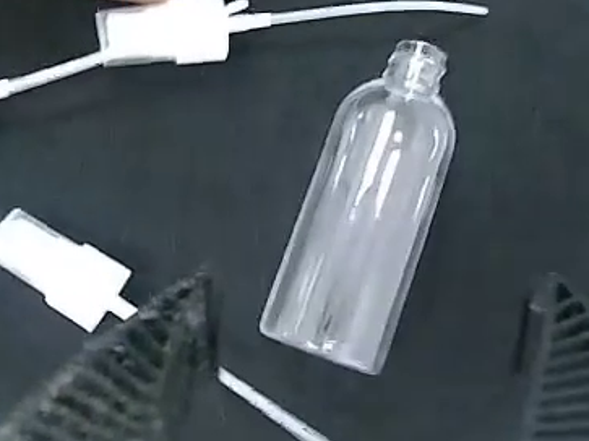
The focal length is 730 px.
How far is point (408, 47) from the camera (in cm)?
24.7
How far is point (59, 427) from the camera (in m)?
0.095
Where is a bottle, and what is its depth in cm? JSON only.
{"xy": [369, 206], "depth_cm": 23.1}
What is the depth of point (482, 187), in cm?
27.8
